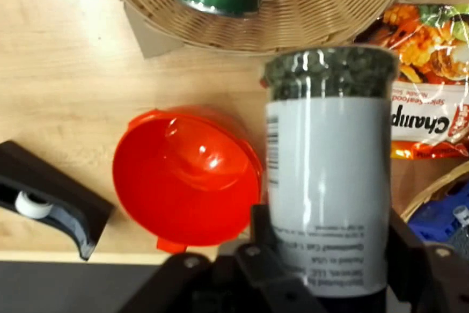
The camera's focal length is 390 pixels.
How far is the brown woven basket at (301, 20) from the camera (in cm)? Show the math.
True size: about 17.0 cm
Opposite edges: (147, 24), (369, 24)
Size in the image = 369 - 147 = 222 px
Depth = focal length * true size / size in the image = 390 * 17.0 / 222 = 29.9 cm
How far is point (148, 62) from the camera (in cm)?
38.2
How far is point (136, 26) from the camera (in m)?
0.363
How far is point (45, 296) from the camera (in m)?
1.855
